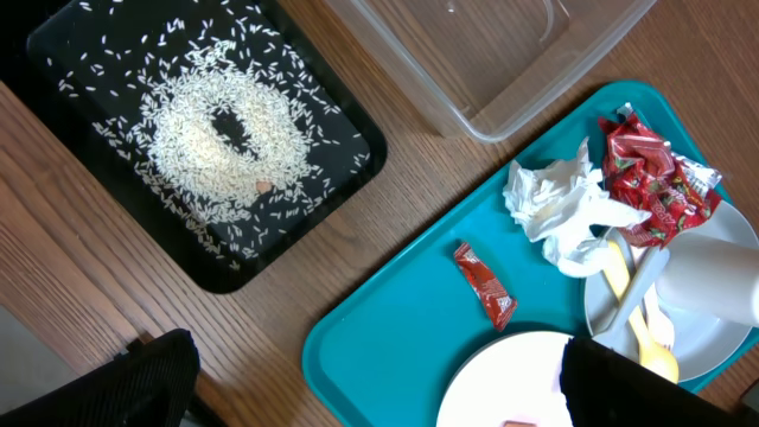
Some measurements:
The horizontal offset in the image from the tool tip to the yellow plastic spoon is 26.2 cm right.
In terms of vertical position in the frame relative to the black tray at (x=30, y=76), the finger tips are further down.
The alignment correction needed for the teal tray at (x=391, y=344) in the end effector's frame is 1.1 cm right and 19.4 cm down.
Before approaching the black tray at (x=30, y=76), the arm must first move 27.7 cm left and 3.7 cm up.
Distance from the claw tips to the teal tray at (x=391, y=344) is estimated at 27.7 cm.
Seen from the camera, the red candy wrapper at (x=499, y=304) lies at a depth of 34.8 cm.
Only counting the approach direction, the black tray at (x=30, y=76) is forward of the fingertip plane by 24.7 cm.
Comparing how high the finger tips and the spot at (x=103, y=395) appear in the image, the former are higher.
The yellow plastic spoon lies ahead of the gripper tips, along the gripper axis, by 19.4 cm.
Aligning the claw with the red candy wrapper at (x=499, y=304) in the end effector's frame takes 10.8 cm right and 15.4 cm down.
